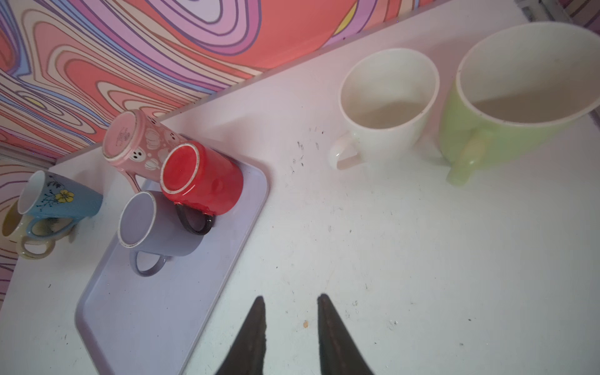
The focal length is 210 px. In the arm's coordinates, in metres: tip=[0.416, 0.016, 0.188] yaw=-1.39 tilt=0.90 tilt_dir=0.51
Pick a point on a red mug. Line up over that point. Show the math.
Red mug: at (201, 177)
Where the gripper would land: (341, 286)
Gap right in the image ≈ -0.151 m
Gap up in the image ≈ 0.119 m
Image right, in the arm's axes = (cos(yaw), sin(yaw)) = (cos(-1.39), sin(-1.39)) = (0.180, -0.984)
Image up, in the arm's axes = (-sin(yaw), cos(yaw)) = (0.984, 0.180)
Move = gap right × image right + gap up × image up = -0.151 × (0.180, -0.984) + 0.119 × (0.984, 0.180) = (0.090, 0.170) m
Target = tip + move = (0.416, 0.016) + (0.090, 0.170) = (0.506, 0.186) m
Distance to move = √(0.090² + 0.170²) = 0.192 m
Lined up to begin with (within 0.02 m)? 0.192 ≥ 0.02, so no
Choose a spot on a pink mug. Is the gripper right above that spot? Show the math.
Pink mug: at (138, 143)
Where the gripper would land: (341, 286)
Gap right in the image ≈ -0.244 m
Gap up in the image ≈ 0.171 m
Image right, in the arm's axes = (cos(yaw), sin(yaw)) = (cos(-1.39), sin(-1.39)) = (0.180, -0.984)
Image up, in the arm's axes = (-sin(yaw), cos(yaw)) = (0.984, 0.180)
Move = gap right × image right + gap up × image up = -0.244 × (0.180, -0.984) + 0.171 × (0.984, 0.180) = (0.124, 0.271) m
Target = tip + move = (0.416, 0.016) + (0.124, 0.271) = (0.540, 0.287) m
Distance to move = √(0.124² + 0.271²) = 0.298 m
Lined up (within 0.02 m)? 0.298 ≥ 0.02, so no
